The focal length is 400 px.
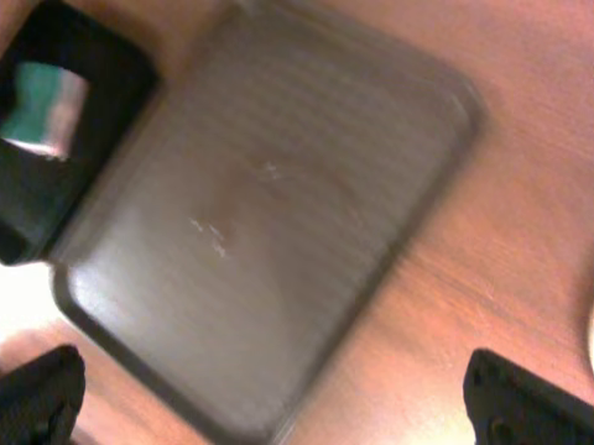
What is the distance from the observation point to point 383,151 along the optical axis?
0.401m

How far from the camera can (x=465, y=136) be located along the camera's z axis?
0.392 m

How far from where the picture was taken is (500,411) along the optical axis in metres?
0.083

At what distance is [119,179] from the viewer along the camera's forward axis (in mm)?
440

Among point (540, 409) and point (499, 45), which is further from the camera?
point (499, 45)

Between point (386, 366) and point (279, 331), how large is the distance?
0.340 feet

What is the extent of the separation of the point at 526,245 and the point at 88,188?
1.484 feet

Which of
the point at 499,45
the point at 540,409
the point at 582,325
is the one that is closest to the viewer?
the point at 540,409

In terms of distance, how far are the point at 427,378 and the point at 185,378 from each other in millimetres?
230

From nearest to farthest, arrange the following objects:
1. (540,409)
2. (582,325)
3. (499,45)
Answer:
(540,409) → (582,325) → (499,45)

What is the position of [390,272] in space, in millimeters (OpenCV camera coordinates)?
(87, 47, 383)

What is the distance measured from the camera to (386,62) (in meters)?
0.415

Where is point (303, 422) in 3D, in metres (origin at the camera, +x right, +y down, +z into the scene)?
(0.006, 0.185, 0.373)

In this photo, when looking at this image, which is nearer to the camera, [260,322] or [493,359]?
[493,359]

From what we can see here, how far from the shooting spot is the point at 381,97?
16.15 inches

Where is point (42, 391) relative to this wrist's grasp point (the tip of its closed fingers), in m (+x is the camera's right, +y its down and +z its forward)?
(-0.044, -0.001, -0.019)

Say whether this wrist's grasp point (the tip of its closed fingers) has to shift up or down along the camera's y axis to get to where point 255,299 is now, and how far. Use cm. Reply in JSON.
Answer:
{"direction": "down", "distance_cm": 4.2}

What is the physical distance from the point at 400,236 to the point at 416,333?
0.292ft

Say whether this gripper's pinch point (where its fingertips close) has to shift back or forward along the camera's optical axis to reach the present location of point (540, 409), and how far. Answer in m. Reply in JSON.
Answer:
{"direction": "back", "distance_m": 0.023}

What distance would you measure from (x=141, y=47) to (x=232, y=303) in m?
0.319

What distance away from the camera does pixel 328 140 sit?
41.1cm

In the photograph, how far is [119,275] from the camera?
0.422 m

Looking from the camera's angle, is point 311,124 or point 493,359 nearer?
point 493,359

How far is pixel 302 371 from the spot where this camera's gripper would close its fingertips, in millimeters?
303

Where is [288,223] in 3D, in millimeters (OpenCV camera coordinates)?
(-9, 0, 403)

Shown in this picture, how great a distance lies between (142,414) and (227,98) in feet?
1.125

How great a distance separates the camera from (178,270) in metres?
0.413
